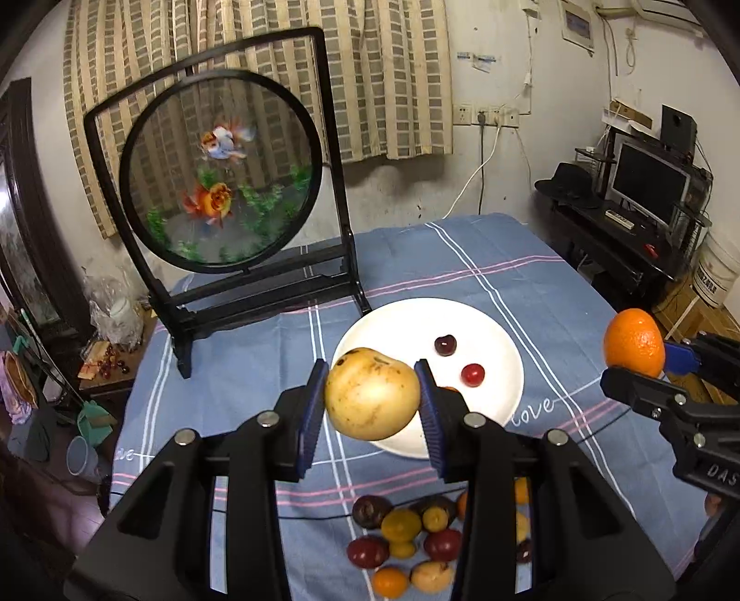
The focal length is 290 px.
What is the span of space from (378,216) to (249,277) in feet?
2.701

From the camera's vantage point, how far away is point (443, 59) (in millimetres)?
673

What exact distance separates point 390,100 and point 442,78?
0.208m

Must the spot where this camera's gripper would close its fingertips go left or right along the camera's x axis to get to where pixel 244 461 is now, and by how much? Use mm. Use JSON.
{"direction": "left", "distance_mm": 32}

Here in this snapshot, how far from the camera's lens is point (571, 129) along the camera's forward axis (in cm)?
99.1

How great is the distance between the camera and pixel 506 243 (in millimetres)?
576

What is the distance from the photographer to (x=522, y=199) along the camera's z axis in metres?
1.213

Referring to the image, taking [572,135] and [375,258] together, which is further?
[572,135]

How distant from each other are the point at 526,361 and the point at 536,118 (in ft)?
3.958

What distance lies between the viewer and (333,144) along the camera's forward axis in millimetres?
347

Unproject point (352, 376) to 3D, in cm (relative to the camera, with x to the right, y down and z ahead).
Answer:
(-0.6, 3.0, 10.0)

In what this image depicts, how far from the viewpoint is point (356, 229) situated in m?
1.185

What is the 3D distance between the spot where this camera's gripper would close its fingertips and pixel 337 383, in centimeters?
3.2

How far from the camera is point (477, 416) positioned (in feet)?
0.256

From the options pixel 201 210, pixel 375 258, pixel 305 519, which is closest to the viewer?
pixel 305 519

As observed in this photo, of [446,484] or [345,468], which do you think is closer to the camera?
[446,484]

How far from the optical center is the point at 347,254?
0.456 meters

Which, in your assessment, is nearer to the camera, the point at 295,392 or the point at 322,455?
the point at 295,392

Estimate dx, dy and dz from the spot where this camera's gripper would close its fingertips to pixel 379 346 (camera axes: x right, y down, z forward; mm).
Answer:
(15, 45, 288)

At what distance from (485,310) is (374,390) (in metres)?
0.398

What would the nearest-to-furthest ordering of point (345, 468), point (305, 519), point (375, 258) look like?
point (305, 519) → point (345, 468) → point (375, 258)

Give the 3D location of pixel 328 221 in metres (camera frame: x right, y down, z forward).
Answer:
(-0.168, -0.294, 1.130)

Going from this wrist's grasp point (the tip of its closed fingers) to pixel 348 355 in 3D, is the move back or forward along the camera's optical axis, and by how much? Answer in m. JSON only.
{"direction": "back", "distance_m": 0.021}

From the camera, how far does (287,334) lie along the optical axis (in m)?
0.462

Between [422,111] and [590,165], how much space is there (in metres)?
0.955

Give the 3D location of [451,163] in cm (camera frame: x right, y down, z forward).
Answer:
(33.5, -53.4, 105.2)

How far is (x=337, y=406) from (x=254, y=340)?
1.332ft
